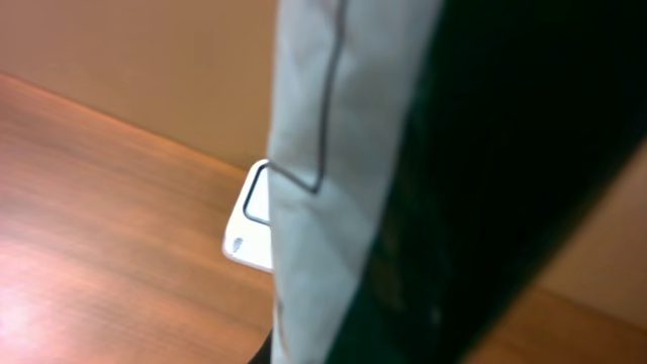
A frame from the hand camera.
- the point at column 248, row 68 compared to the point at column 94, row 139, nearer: The point at column 248, row 68.
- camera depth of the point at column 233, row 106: 46.6cm.
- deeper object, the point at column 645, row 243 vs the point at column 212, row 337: The point at column 645, row 243.
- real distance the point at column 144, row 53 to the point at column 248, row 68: 15.4cm.
